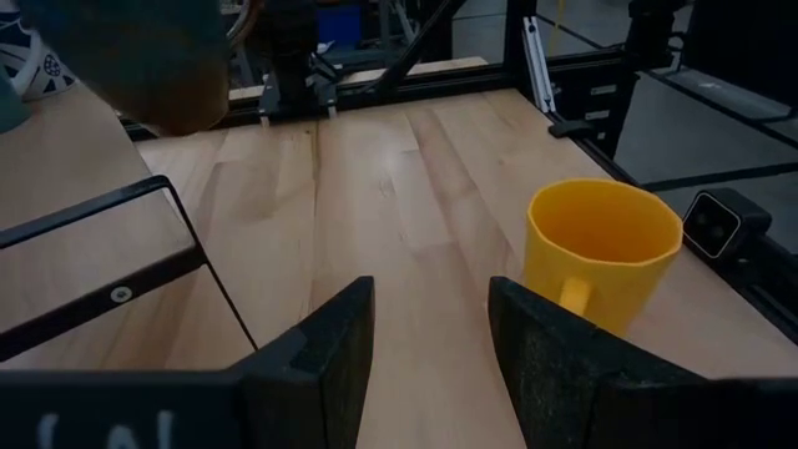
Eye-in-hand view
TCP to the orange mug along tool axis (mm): 178
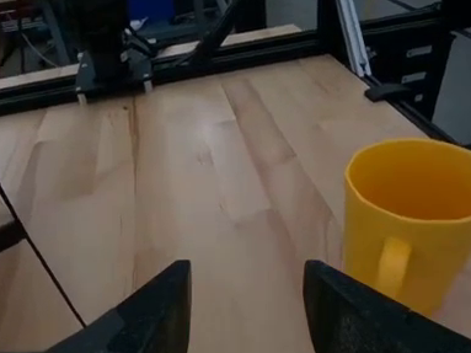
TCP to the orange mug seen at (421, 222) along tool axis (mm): 102
